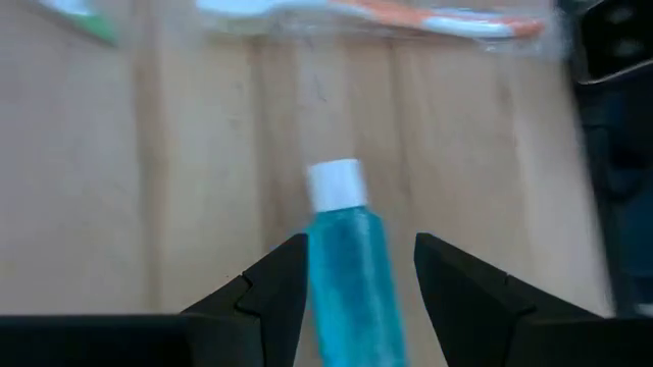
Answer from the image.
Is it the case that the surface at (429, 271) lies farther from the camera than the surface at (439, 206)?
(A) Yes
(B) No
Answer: (B) No
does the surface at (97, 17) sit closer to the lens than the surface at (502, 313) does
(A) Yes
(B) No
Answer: (B) No
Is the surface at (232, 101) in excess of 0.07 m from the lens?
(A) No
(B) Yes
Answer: (B) Yes
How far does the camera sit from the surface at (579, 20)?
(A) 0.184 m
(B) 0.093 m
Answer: (A) 0.184 m
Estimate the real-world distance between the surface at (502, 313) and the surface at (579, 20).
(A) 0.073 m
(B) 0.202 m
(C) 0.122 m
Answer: (B) 0.202 m
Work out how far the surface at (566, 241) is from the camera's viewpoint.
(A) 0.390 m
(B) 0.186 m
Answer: (B) 0.186 m
